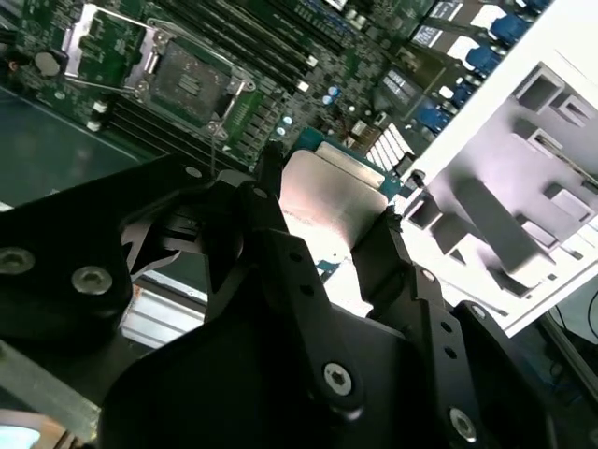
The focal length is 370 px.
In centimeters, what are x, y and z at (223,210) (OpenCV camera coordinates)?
(-2.1, -0.4, 10.5)

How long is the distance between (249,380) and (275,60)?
0.31m

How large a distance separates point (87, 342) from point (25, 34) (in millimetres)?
370

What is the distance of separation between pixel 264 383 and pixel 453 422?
3.5cm

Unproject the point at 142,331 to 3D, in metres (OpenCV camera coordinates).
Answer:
(-0.229, 0.161, 0.545)

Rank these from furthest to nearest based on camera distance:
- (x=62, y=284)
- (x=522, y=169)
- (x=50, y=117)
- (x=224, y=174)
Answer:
(x=522, y=169), (x=50, y=117), (x=224, y=174), (x=62, y=284)

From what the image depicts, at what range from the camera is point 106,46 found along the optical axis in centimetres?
31.9

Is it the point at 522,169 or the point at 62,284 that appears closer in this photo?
the point at 62,284

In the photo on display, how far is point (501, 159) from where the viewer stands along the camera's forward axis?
0.39 m

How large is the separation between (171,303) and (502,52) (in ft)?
1.54

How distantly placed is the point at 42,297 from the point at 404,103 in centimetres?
24.9

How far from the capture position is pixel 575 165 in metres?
0.38

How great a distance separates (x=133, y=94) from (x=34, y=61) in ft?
0.29

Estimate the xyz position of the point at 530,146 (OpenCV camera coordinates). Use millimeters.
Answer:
(240, -79, 378)

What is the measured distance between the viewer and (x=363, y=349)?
79 mm

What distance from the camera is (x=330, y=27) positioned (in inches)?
12.25

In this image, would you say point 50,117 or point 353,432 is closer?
point 353,432

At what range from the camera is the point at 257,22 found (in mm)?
309

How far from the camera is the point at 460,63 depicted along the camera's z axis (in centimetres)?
22.5

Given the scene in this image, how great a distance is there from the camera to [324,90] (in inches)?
13.29

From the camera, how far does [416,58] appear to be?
27.3 cm

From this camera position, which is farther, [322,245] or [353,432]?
[322,245]

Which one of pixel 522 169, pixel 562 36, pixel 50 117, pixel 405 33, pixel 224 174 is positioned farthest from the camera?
pixel 522 169
